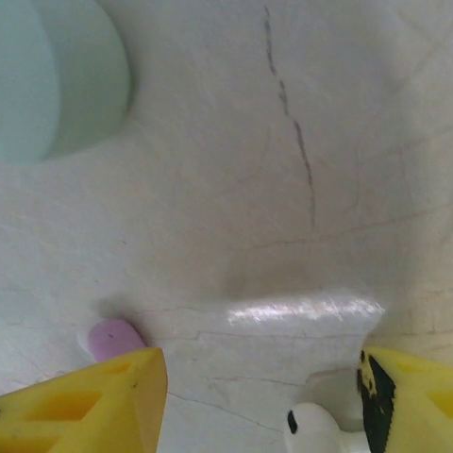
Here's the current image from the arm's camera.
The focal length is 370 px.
If I'm looking into the lens and want the tiny white earbud at 312,429 moved next to the tiny purple earbud at 114,338, do I move it to my right or left?
right
After mirroring the image horizontally, which of the two has the larger x coordinate, the tiny white earbud at 312,429 or the tiny purple earbud at 114,338?
the tiny purple earbud
